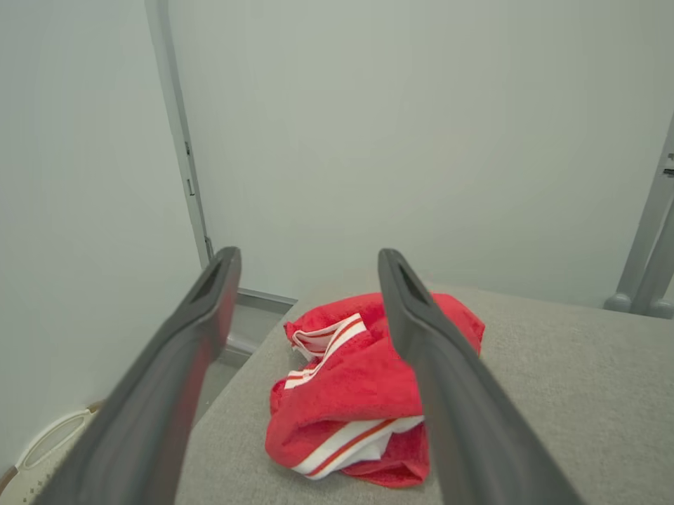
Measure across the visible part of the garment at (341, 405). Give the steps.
Real span ≈ 14.9 cm
Endpoints: (328, 304), (350, 475)
Apparent span = √((350 - 328)² + (475 - 304)²) = 172 px
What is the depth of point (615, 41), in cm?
48.9
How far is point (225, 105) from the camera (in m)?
0.81
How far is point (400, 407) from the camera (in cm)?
21.4
